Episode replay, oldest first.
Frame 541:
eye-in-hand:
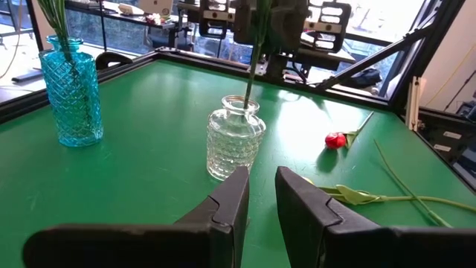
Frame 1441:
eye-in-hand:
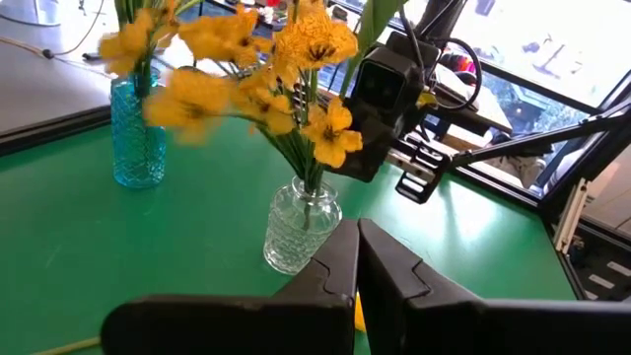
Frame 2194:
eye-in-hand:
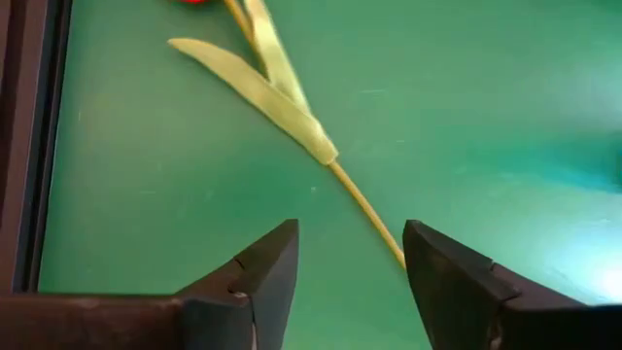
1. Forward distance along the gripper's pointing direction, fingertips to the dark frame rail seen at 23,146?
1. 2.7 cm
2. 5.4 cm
2
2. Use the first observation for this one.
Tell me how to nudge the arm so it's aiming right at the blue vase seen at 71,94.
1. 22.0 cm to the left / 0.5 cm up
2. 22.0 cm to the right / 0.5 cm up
1
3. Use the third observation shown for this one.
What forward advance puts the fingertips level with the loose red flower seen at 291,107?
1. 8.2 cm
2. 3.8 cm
1
